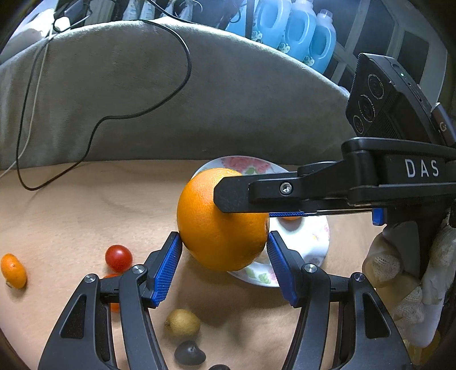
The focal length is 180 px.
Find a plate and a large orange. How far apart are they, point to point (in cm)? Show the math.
Plate: pixel (313, 242), depth ≈ 18.3 cm
Large orange: pixel (211, 227), depth ≈ 9.5 cm
Offset across the image ≈ 12.1 cm
Depth offset = 18.3 - 9.5 = 8.8 cm
Total distance = √(offset across the image² + depth offset²) = √(12.1² + 8.8²) = 15.0 cm
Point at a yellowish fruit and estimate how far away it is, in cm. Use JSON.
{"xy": [182, 323], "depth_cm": 9.4}
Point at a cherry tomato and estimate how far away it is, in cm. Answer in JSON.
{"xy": [118, 257], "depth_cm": 11.7}
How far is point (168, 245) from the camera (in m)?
0.10
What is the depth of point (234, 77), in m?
0.18
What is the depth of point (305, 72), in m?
0.19
